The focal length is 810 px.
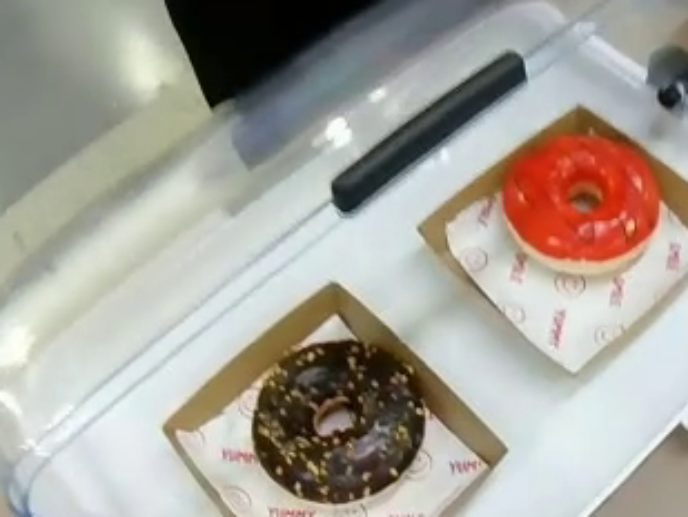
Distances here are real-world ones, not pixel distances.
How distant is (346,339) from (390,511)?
0.317 ft

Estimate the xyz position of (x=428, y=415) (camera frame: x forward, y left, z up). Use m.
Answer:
(0.433, -0.045, -0.086)

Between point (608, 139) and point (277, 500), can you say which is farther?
point (608, 139)

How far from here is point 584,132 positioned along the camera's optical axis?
1.638 feet

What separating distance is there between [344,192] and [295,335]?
0.185m

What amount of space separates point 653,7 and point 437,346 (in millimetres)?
236

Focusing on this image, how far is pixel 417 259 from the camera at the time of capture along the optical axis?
1.611 ft

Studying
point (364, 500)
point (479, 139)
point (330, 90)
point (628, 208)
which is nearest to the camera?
point (330, 90)

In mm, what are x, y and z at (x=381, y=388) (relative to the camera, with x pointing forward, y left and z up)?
(422, -19, -69)

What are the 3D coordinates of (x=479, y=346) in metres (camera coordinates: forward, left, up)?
(0.455, -0.077, -0.050)

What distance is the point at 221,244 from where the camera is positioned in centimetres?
30.4

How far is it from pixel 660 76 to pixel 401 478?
0.970 feet

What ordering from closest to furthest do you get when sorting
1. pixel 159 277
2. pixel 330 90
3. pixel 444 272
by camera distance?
pixel 159 277
pixel 330 90
pixel 444 272

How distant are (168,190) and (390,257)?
0.193m

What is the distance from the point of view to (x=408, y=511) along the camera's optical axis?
0.408 m

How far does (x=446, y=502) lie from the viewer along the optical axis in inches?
16.03

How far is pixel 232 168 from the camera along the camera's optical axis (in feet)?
1.072

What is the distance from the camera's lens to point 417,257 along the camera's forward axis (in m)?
0.491

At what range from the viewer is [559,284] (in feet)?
1.536

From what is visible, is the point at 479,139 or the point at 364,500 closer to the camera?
the point at 364,500

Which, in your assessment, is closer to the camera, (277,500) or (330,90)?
(330,90)

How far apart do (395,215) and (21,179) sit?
157.7 cm

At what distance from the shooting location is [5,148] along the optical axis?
191.4 cm
